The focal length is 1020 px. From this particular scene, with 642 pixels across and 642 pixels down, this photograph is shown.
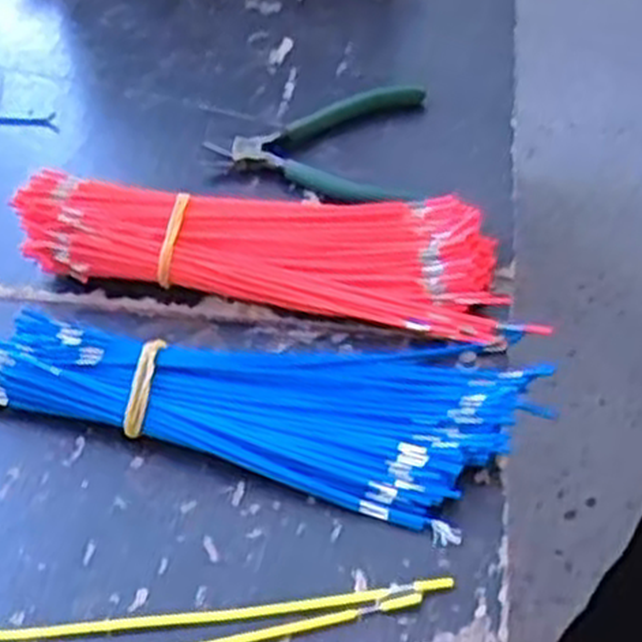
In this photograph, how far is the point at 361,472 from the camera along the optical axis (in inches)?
16.91

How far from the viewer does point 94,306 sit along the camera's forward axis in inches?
20.88

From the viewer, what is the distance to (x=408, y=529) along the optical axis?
420 millimetres

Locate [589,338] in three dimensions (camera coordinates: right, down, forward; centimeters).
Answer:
(32.3, 2.0, 124.3)

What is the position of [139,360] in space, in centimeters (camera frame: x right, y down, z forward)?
(-8.3, 1.8, 46.6)

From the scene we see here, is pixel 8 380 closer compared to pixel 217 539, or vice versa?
pixel 217 539

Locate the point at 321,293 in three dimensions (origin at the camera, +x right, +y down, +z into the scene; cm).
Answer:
(0.0, -1.4, 50.5)

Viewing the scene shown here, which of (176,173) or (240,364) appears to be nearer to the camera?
(240,364)

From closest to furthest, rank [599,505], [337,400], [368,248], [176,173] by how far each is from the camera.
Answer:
1. [337,400]
2. [368,248]
3. [176,173]
4. [599,505]

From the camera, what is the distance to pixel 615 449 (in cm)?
114.4

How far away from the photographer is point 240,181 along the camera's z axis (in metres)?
0.61

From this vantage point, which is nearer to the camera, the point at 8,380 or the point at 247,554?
the point at 247,554

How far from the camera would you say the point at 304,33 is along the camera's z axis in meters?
0.74

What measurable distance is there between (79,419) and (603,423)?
0.82 metres

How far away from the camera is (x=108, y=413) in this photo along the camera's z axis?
45.9 centimetres

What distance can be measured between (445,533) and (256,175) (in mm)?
270

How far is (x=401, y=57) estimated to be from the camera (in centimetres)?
70.9

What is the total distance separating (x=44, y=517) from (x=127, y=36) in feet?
1.47

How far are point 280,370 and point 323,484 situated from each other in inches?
2.48

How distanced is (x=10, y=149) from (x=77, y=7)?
0.689ft

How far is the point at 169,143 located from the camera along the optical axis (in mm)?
652

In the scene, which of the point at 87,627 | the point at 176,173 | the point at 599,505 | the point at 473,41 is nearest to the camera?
the point at 87,627

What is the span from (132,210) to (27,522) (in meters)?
0.18
